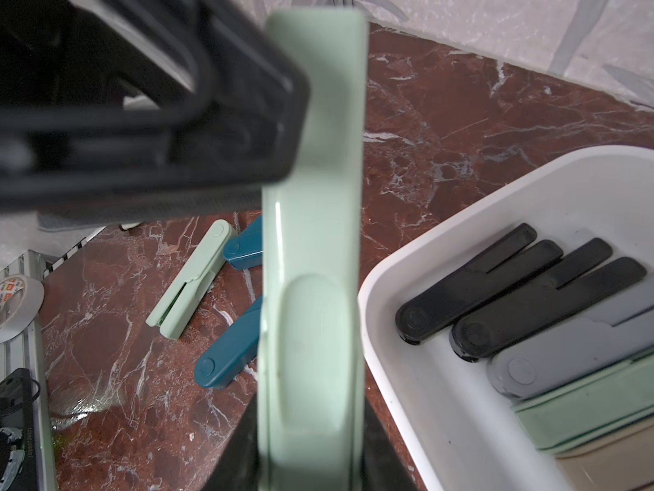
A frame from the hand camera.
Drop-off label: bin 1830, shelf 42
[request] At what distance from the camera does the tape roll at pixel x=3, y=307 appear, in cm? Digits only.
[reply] 36.9
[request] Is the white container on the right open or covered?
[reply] The white container is open at the top.
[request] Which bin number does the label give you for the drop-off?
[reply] Bin 1830
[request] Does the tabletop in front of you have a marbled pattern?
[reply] Yes, it does.
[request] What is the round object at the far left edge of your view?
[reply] It looks like a roll of tape.
